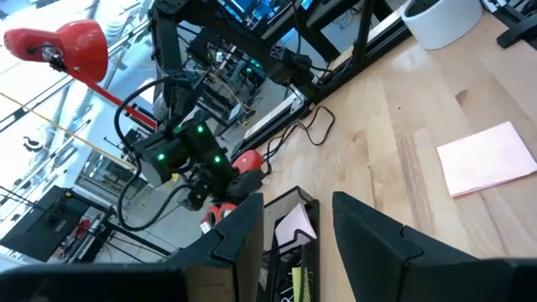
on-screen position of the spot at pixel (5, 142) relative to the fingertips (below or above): above
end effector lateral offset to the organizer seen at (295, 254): right: 26 millimetres
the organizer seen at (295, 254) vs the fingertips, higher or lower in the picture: lower
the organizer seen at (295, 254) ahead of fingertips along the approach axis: 224 millimetres
